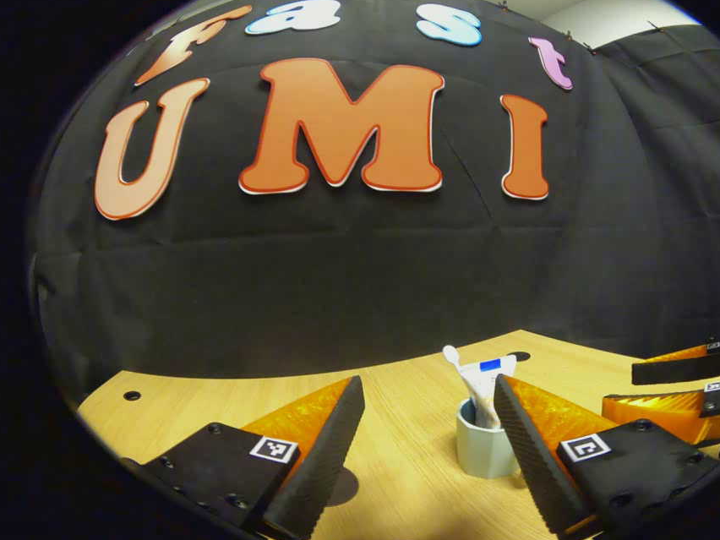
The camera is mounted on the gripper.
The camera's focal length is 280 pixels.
Depth-wise, of the pale blue-grey cup near x=480, y=454 and the white toothbrush near x=450, y=354, the nearer is the pale blue-grey cup.
Depth-wise, of the white toothpaste tube near x=488, y=384 and the spot at pixel x=601, y=256, the nearer is the white toothpaste tube near x=488, y=384.
Depth-wise, of the spot at pixel x=344, y=175 and the spot at pixel x=586, y=132, the nearer is the spot at pixel x=344, y=175.
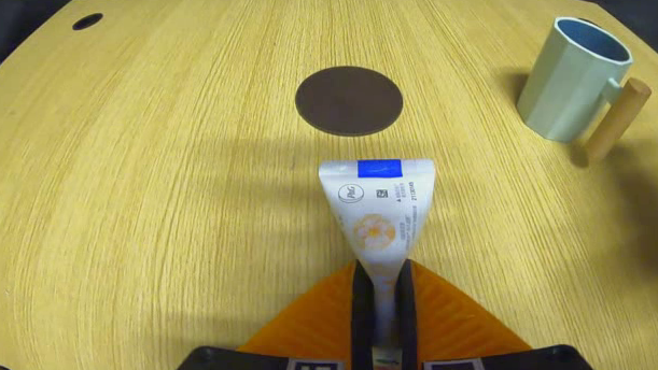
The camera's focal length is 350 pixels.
Depth-wise, of the wooden desktop near x=124, y=178 and the white toothpaste tube near x=378, y=213, the nearer is the white toothpaste tube.
Depth-wise, of the cup near x=571, y=82 and the dark round coaster near x=347, y=100, the nearer is the cup.
Depth-wise, of the spot at pixel x=347, y=26 and the spot at pixel x=570, y=332, the nearer is the spot at pixel x=570, y=332.
